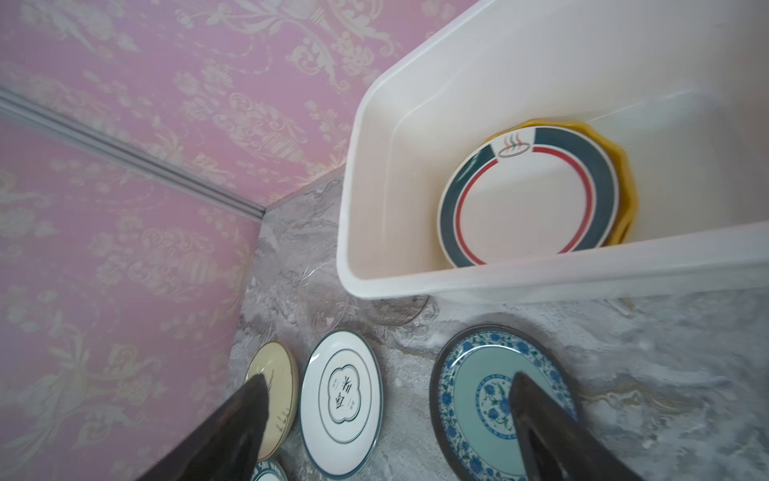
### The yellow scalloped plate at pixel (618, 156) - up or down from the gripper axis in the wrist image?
up

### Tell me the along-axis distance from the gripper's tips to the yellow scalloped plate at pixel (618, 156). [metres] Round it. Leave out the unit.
0.19

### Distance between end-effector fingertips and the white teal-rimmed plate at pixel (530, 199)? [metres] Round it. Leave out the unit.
0.27

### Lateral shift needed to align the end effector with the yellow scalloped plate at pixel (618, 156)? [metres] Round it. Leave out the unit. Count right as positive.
0.22

